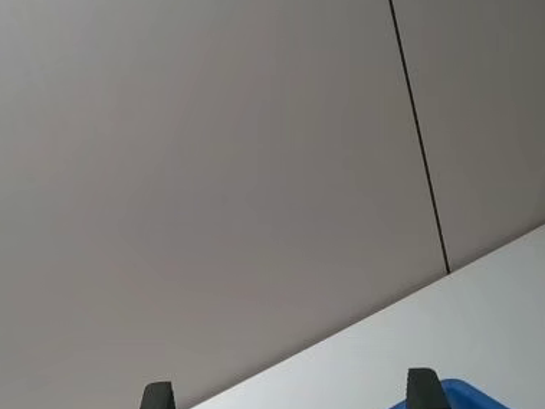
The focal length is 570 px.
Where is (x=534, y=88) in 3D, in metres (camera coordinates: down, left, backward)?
(-0.142, -0.321, -0.700)

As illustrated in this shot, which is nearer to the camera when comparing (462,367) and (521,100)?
(462,367)

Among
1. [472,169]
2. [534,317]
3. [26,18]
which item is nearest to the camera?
[26,18]

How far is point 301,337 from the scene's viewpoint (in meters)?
0.632

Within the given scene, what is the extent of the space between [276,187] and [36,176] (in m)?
0.233

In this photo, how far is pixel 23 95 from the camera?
477 mm

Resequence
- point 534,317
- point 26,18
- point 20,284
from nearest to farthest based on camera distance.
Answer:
point 26,18 → point 20,284 → point 534,317

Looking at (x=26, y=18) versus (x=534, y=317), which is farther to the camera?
(x=534, y=317)

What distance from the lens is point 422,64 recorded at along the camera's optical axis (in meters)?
0.633

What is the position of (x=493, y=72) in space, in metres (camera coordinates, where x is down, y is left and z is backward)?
(-0.155, -0.261, -0.672)

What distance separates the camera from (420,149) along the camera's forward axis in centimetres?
65.4

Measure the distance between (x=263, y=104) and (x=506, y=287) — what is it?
33.6 centimetres

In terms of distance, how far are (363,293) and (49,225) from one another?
350mm

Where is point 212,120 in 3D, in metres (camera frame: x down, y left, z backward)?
(-0.081, 0.059, -0.549)

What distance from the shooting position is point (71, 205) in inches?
20.02

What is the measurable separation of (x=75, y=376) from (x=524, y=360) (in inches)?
16.41

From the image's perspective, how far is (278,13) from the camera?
557 mm

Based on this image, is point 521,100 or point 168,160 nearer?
point 168,160

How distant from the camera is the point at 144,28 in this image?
20.01 inches

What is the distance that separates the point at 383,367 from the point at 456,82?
13.05 inches

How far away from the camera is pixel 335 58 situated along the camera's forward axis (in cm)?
59.0

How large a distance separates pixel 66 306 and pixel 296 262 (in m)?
0.238

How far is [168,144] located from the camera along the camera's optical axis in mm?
536
